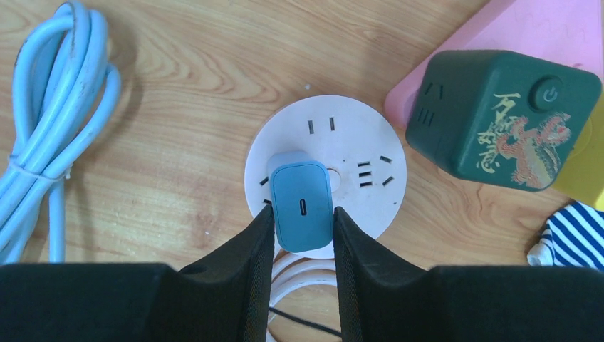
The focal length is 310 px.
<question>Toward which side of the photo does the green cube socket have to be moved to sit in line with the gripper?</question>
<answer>left</answer>
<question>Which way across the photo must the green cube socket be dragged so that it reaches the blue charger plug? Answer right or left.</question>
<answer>left</answer>
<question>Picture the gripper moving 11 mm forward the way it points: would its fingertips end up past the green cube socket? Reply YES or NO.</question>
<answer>NO</answer>
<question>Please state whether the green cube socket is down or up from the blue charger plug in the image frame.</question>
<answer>up</answer>
